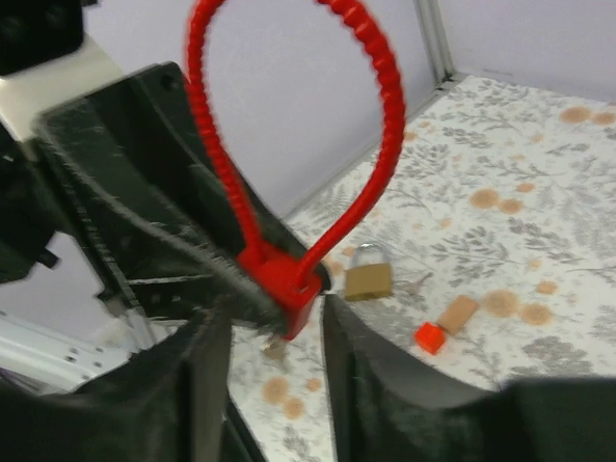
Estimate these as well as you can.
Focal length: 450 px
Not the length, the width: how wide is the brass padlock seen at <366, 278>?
around 2.6 in
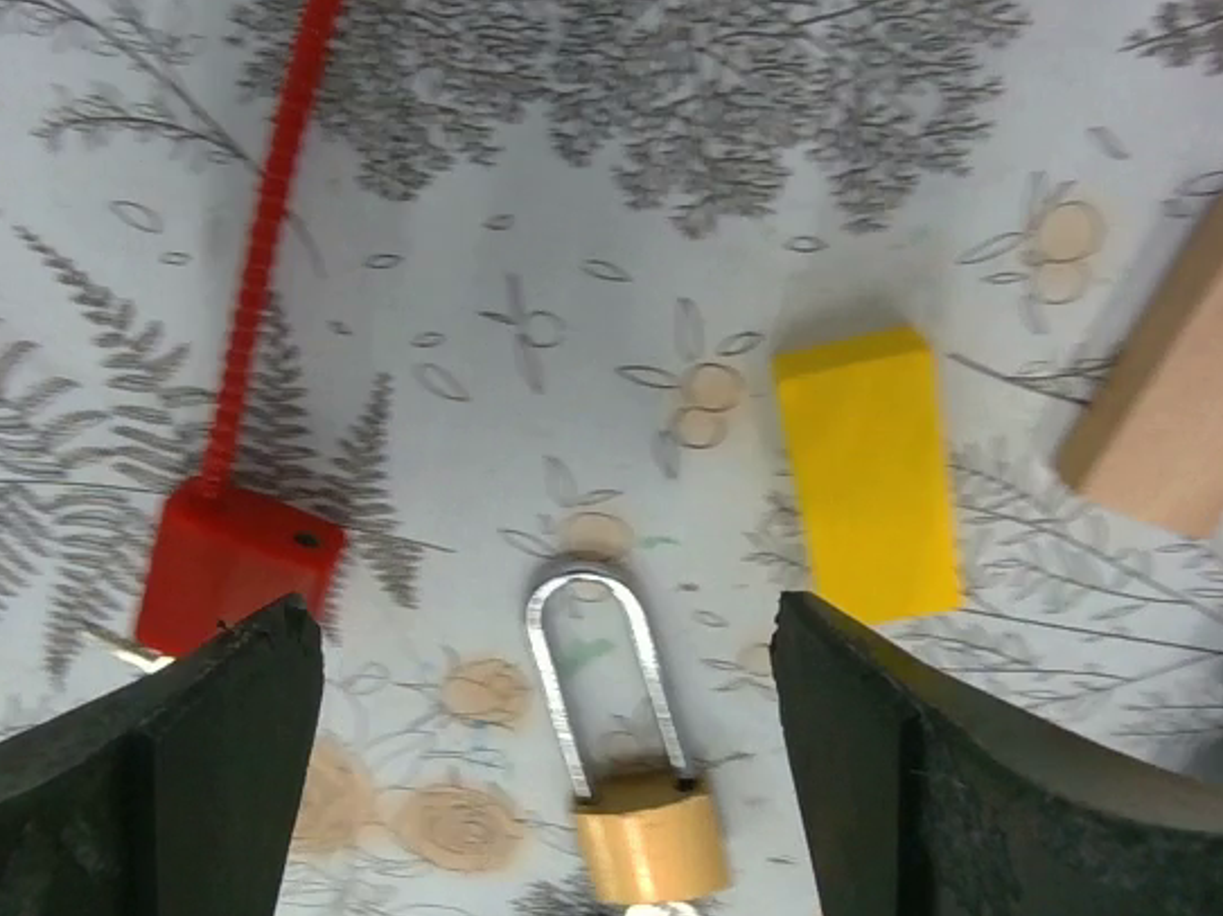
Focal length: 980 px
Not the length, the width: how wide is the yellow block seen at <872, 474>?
around 1.0 in
